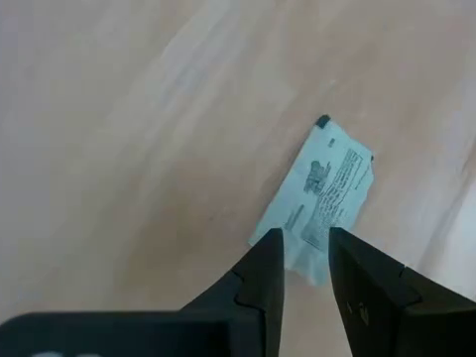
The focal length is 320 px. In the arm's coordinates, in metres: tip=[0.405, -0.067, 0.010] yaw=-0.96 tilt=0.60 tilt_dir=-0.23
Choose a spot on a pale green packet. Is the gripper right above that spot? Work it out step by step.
Pale green packet: at (323, 198)
Where the gripper would land: (290, 235)
Error right in the picture ≈ 0.015 m
Error up in the picture ≈ 0.013 m
Picture right, in the arm's axes = (cos(yaw), sin(yaw)) = (cos(-0.96), sin(-0.96)) = (0.574, -0.819)
Picture up, in the arm's axes = (-sin(yaw), cos(yaw)) = (0.819, 0.574)
Move = error right * picture right + error up * picture up = 0.015 * (0.574, -0.819) + 0.013 * (0.819, 0.574) = (0.019, -0.005) m
New position = tip + move = (0.405, -0.067) + (0.019, -0.005) = (0.424, -0.072) m
Distance to move = sqrt(0.019^2 + (-0.005)^2) = 0.01965 m
Lined up (within 0.02 m)? 0.01965 < 0.02, so yes
